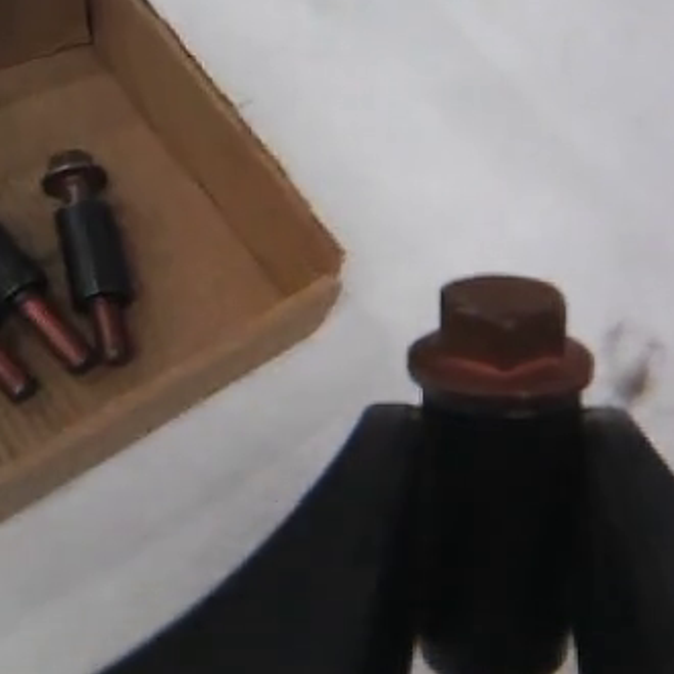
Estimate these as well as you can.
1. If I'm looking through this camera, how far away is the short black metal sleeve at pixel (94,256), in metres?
0.313
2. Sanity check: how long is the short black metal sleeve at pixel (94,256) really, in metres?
0.032
